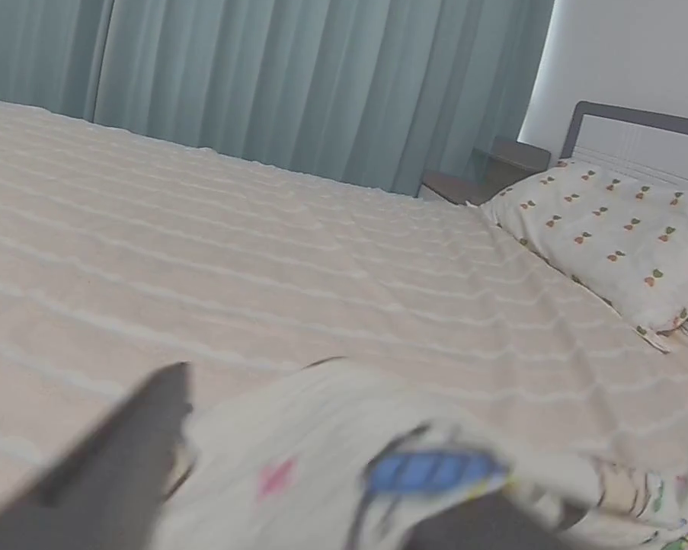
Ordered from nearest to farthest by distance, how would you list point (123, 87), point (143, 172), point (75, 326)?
1. point (75, 326)
2. point (143, 172)
3. point (123, 87)

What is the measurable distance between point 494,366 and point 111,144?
0.910m

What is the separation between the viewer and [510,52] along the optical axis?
4.640 ft

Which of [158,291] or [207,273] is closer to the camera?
[158,291]

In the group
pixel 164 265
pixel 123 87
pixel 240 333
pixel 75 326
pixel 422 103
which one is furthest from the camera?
pixel 422 103

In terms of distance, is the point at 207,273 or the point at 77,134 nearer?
the point at 207,273

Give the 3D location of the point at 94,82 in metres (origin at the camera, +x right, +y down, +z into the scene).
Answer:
(-0.853, -0.635, 1.068)

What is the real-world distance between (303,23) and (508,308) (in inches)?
43.87

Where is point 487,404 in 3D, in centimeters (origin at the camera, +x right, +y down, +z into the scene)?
(14.7, 13.5, 41.2)

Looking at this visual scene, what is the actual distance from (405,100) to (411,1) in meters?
0.366

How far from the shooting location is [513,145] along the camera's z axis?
150.1 cm

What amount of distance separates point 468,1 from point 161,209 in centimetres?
141.0

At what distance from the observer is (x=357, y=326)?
47.7cm

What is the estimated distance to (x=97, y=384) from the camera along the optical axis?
0.889ft

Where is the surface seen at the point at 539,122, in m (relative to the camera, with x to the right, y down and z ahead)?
(0.792, -0.549, 1.437)

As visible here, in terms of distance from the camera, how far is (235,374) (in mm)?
344

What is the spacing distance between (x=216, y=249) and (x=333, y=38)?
1051 millimetres

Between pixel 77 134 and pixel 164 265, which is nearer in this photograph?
pixel 164 265

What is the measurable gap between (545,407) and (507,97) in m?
1.458

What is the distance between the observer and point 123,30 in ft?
3.323

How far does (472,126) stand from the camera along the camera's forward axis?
5.121 feet

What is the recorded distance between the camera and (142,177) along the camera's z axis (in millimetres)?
687

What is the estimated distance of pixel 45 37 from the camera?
0.950 metres
